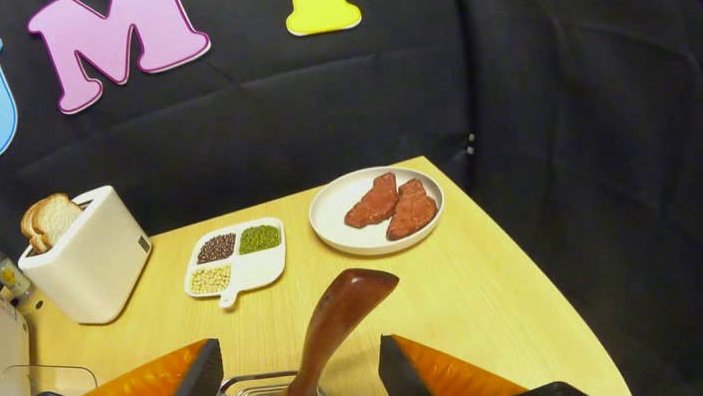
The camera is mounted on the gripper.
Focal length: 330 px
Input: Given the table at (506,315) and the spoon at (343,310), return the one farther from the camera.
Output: table
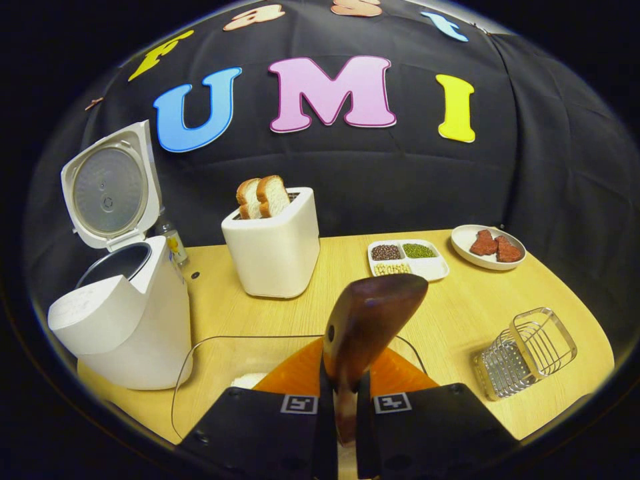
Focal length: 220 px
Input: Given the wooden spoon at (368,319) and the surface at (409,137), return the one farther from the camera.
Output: surface at (409,137)
